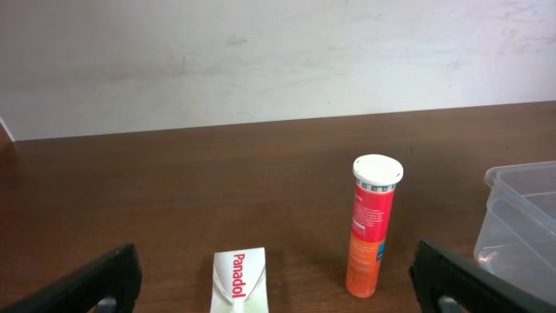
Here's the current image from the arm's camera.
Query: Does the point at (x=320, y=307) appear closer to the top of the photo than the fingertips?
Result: no
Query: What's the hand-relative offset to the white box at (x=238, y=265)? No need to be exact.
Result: left by 4 cm / down by 13 cm / forward by 12 cm
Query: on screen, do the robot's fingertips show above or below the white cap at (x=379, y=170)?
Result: below
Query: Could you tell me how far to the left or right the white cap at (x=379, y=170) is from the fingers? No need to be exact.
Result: right by 7 cm
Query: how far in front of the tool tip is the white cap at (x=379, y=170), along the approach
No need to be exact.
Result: 10 cm
